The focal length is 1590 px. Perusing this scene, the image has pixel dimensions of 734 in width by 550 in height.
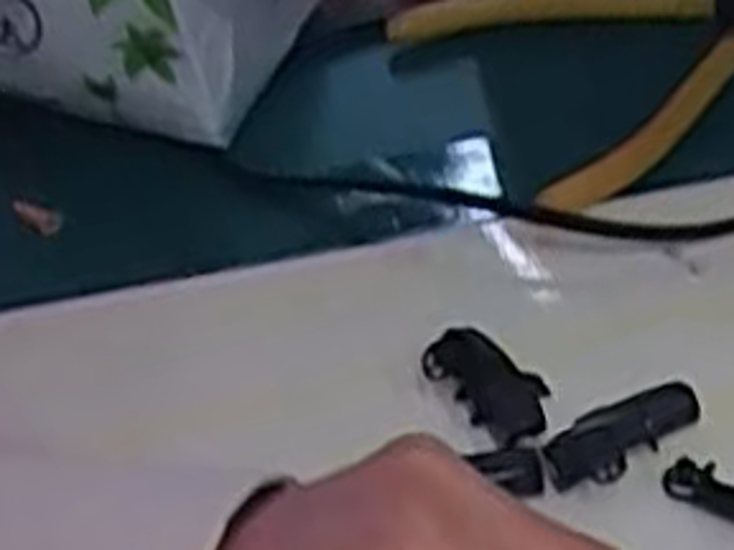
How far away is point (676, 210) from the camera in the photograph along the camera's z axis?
460 mm

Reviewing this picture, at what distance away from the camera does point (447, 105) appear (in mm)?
543

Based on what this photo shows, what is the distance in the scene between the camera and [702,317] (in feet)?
1.408

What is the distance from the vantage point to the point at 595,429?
40.0 cm

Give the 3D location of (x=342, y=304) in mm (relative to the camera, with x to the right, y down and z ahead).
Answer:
(-7, 8, 456)

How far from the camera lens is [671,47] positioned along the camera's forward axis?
53.6cm

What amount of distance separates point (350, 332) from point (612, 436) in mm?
84

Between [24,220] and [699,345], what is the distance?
0.216 meters

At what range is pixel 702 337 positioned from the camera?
0.419m

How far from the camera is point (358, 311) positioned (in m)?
0.451

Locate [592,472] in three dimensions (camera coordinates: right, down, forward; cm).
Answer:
(5.6, 4.9, 39.4)

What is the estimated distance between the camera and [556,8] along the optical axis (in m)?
0.542

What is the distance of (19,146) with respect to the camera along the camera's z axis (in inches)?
20.49

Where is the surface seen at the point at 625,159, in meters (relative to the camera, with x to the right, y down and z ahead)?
(0.078, -0.035, 0.477)

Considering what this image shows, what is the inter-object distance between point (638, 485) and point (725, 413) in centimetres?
3.2
